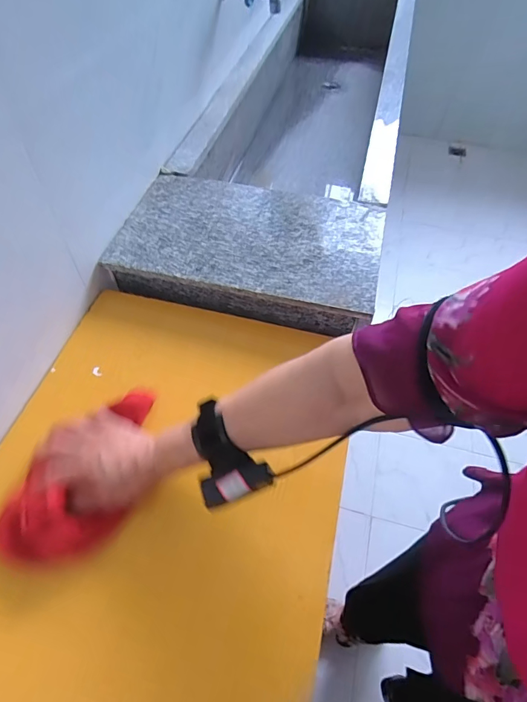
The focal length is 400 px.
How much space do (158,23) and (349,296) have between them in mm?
607

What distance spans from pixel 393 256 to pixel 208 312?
1474 mm

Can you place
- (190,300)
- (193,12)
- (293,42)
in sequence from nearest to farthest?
(190,300)
(193,12)
(293,42)

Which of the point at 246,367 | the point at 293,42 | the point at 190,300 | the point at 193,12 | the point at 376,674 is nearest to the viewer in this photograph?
the point at 246,367

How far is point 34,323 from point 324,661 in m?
1.084

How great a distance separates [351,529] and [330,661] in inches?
13.34

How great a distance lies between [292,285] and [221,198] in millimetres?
236

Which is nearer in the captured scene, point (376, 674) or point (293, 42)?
point (376, 674)

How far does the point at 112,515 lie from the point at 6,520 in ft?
0.338

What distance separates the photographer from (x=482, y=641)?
0.307 m

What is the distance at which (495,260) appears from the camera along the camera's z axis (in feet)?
5.683

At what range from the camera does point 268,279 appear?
1.884 feet

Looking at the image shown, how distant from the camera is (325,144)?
1.300m

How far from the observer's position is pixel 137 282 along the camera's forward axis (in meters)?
0.637

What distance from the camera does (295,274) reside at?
58.4cm

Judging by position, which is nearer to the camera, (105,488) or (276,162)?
(105,488)

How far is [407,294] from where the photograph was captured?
184.6cm

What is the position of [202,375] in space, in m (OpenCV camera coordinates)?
(-0.081, 0.033, 0.524)

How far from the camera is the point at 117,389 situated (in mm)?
506

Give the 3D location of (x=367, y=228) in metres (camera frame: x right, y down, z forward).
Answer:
(0.161, -0.191, 0.652)

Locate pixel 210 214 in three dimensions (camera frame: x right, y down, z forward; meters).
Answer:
(-0.089, -0.221, 0.665)

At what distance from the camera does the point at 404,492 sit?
1173 mm

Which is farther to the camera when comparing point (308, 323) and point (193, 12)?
point (193, 12)
